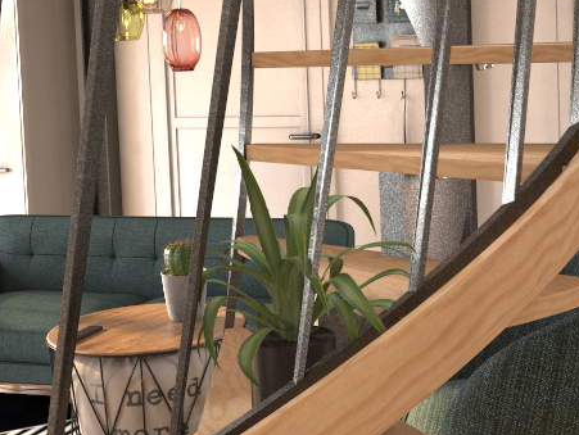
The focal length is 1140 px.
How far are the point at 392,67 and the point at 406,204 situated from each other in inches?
156

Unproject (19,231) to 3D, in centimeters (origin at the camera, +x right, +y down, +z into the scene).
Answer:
(-128, 6, 569)

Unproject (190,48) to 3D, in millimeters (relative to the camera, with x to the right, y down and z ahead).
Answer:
(-360, -620, 4189)

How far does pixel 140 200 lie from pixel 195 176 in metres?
0.41

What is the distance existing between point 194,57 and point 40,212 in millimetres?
2881

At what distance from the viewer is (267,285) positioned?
209 centimetres

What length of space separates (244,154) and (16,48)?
4043 millimetres

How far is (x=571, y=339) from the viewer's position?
2.84 meters

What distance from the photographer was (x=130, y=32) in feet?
13.3

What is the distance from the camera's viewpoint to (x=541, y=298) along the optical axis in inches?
82.0

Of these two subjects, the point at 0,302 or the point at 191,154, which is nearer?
the point at 0,302

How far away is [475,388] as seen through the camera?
9.64 ft

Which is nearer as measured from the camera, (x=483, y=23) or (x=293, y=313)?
(x=293, y=313)

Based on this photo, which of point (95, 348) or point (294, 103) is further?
point (294, 103)

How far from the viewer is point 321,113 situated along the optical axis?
653 centimetres

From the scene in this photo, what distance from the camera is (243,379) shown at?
8.15ft

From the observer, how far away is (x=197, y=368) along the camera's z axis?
3.88 meters

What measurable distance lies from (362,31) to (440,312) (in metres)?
4.60

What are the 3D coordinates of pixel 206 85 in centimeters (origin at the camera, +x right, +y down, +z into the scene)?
(-49, -78, 680)

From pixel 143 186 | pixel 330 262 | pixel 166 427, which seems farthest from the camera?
pixel 143 186

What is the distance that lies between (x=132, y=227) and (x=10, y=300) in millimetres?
616

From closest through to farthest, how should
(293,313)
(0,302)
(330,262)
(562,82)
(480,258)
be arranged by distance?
(480,258), (293,313), (330,262), (0,302), (562,82)

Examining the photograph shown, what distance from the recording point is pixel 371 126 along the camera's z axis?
646 centimetres
